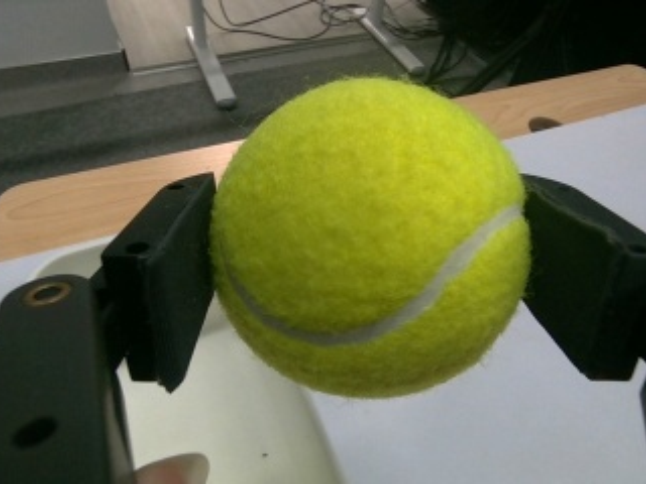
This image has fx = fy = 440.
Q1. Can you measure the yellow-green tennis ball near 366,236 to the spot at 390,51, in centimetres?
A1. ~196.3cm

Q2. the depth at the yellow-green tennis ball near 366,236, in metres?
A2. ~0.061m

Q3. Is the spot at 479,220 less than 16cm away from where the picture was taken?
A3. yes

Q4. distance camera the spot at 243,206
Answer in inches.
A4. ~2.8in

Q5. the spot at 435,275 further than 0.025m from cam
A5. yes

